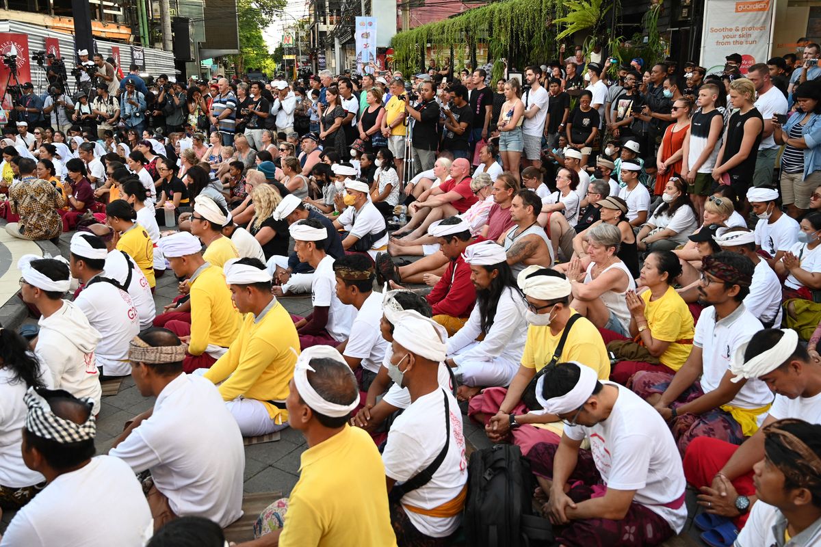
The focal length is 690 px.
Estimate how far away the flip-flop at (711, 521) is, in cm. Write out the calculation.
Edge pixels: (694, 524), (732, 521)
True span ≈ 20.0 cm
Span in the image = √((732 − 694)² + (524 − 521)²) = 38 px
Distance = focal length × true span ÷ span in the image = 690 × 20.0 ÷ 38 = 363.2 cm
